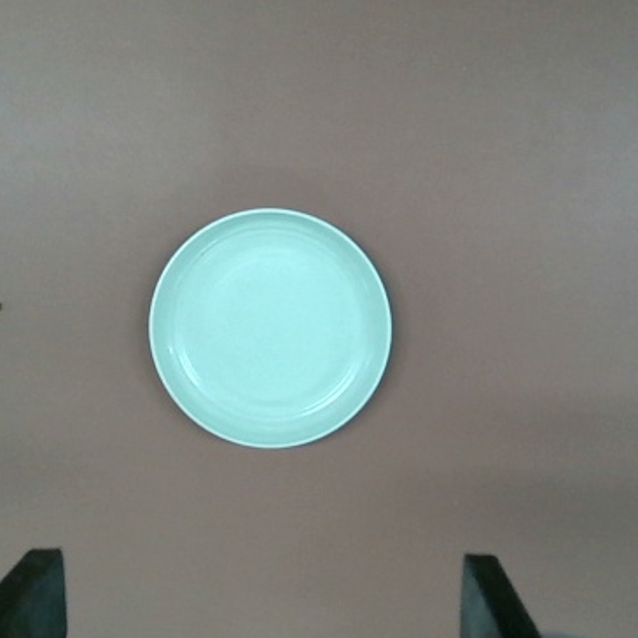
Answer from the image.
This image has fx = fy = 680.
> does the green plate located at 270,329 fall within 70 centimetres of gripper tips
yes
